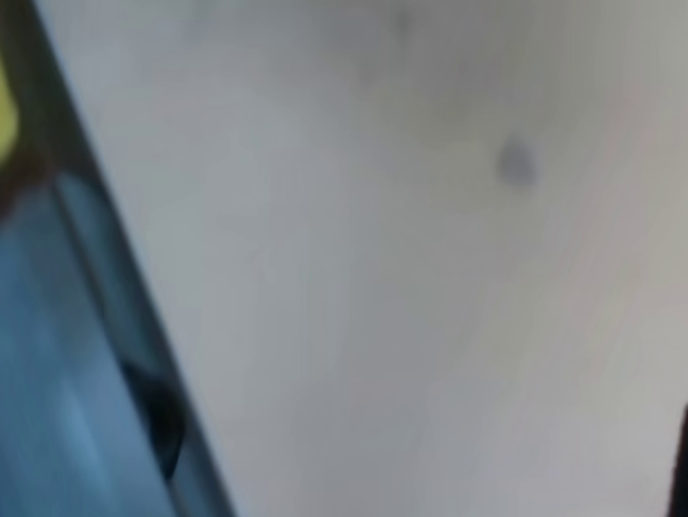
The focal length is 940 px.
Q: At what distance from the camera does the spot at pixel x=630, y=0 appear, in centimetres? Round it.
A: 44
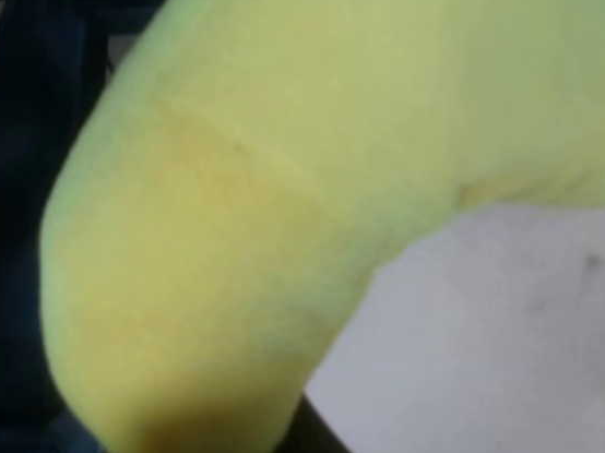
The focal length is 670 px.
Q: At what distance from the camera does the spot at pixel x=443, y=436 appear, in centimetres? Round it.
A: 33
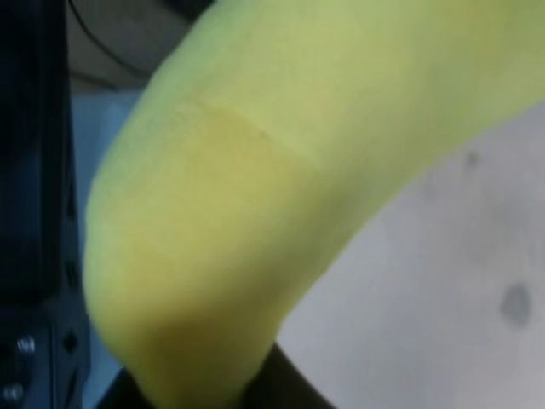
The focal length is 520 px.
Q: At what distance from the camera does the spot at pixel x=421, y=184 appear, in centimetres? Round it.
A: 33
